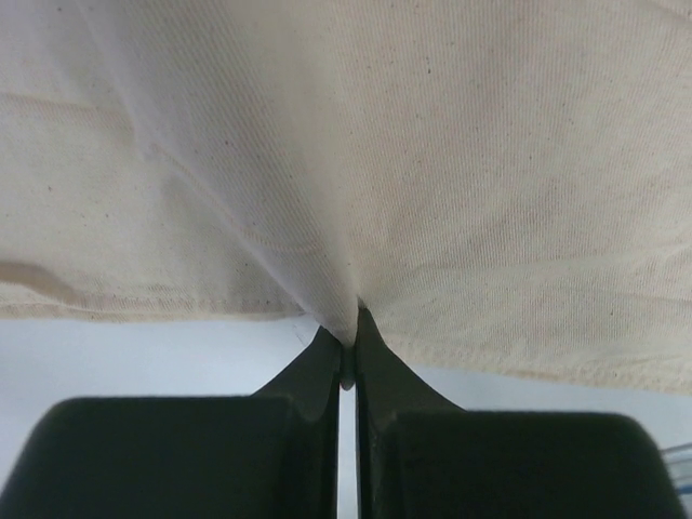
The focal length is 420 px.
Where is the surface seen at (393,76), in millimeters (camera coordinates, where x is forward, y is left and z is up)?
(96, -9, 43)

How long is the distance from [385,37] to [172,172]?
0.07 meters

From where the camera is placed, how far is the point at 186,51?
0.09m

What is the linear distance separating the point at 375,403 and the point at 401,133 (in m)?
0.07

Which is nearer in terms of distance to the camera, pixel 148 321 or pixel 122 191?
pixel 122 191

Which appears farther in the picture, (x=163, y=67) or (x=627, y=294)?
(x=627, y=294)

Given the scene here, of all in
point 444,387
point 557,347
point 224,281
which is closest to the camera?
point 224,281

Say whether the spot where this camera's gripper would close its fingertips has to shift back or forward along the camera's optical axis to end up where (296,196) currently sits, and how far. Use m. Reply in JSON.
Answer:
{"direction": "back", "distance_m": 0.035}

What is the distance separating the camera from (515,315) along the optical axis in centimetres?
15.4

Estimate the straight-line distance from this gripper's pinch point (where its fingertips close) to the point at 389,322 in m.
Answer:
0.02

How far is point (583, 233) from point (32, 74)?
153mm

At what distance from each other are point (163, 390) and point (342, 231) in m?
0.12

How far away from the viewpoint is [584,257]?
134 mm

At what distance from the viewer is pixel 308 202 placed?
0.380 ft

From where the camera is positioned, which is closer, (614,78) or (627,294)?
(614,78)

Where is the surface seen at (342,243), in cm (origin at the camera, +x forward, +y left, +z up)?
(12.9, 0.3, 0.6)

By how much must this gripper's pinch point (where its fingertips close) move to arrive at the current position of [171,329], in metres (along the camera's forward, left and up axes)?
(0.007, 0.067, -0.004)

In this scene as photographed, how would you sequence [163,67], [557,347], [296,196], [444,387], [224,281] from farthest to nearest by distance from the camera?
[444,387], [557,347], [224,281], [296,196], [163,67]

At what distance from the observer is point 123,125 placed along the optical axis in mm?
109

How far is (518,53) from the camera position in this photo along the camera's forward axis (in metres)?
0.09

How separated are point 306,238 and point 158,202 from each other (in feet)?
0.15

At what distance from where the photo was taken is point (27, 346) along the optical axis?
16.3 centimetres

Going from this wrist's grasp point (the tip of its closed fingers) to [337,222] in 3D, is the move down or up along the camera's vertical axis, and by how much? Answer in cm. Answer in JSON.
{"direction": "up", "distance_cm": 3.2}

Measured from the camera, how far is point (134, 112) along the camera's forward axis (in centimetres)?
10.5

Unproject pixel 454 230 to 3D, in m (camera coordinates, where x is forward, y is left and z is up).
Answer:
(0.124, -0.030, 0.009)

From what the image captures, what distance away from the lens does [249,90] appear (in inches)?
3.73

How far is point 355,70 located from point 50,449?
0.09 m
